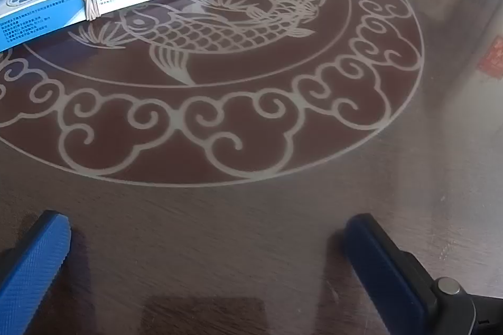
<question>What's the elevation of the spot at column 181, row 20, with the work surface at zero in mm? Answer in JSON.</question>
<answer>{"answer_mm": 0}</answer>
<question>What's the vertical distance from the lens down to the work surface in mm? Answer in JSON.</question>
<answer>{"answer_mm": 117}</answer>
